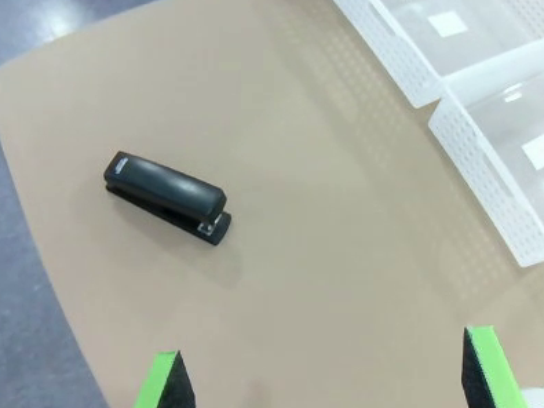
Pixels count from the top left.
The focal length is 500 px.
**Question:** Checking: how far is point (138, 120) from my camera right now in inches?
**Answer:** 19.4 inches

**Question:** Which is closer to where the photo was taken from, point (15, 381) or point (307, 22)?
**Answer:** Point (307, 22)

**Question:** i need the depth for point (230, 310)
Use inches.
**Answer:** 17.2 inches

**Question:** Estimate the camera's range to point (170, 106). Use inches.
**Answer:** 19.8 inches

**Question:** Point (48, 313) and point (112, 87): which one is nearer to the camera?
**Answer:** Point (112, 87)

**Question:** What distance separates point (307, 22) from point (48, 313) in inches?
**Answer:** 43.5 inches

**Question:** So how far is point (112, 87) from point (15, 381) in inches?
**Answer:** 41.9 inches

